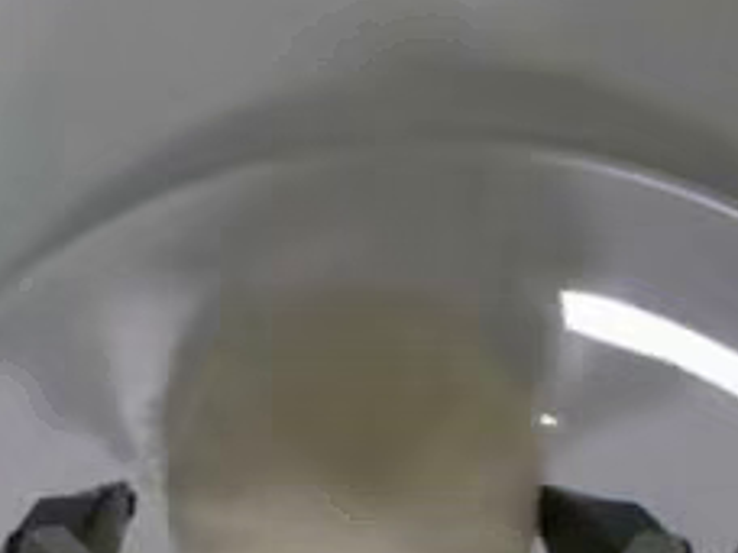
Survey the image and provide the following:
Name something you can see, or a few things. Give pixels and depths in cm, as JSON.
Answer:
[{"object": "baozi", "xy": [354, 418], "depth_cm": 23.5}]

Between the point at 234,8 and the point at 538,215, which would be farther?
the point at 234,8

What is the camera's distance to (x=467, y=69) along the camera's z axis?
0.252 m

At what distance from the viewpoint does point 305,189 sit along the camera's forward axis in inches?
8.71

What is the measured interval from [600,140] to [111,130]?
0.115 m

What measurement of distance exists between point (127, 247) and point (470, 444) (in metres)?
0.087

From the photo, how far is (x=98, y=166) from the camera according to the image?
0.805ft

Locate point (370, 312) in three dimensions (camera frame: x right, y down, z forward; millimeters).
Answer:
(0, 8, 232)

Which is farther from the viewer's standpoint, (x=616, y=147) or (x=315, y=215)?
(x=616, y=147)

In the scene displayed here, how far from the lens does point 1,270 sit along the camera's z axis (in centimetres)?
24.3

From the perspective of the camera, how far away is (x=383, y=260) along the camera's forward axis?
9.00 inches

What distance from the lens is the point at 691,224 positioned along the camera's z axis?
8.82 inches

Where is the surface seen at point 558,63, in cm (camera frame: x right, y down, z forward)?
(4.4, -5.0, 25.3)

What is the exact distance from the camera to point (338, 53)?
0.250 m

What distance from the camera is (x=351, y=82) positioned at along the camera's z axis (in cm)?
25.0

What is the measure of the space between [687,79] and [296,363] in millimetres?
114
